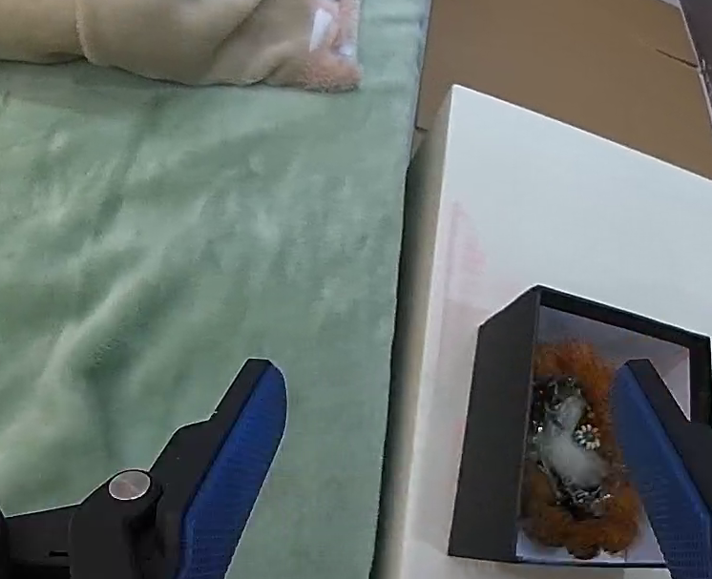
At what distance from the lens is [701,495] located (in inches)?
2.78

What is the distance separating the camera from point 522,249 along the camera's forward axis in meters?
0.314

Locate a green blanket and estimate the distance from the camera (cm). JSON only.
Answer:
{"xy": [11, 219], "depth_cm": 25.1}

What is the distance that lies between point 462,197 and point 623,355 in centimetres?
12.2

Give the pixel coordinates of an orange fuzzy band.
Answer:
(551, 362)

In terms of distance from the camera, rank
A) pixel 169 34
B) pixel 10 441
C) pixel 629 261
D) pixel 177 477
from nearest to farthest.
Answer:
pixel 177 477, pixel 10 441, pixel 169 34, pixel 629 261

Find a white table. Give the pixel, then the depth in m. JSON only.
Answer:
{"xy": [632, 219], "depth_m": 0.343}

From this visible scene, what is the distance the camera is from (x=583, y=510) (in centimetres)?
23.9

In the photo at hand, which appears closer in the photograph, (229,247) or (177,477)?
(177,477)

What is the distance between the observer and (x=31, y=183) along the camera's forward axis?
25.9cm

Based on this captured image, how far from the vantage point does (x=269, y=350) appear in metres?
0.265

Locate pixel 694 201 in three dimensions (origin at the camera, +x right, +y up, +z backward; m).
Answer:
(0.239, 0.058, -0.365)

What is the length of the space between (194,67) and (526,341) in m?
0.216

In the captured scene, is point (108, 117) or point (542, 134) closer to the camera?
point (108, 117)

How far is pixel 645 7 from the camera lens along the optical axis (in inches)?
47.34

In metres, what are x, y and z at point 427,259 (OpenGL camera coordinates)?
(0.037, 0.015, -0.304)

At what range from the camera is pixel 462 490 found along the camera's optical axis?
9.87 inches

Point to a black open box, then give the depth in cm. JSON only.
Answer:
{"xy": [495, 439], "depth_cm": 23.4}

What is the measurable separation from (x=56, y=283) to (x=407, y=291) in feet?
0.581

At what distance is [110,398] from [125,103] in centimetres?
15.3

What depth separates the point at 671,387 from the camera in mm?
259
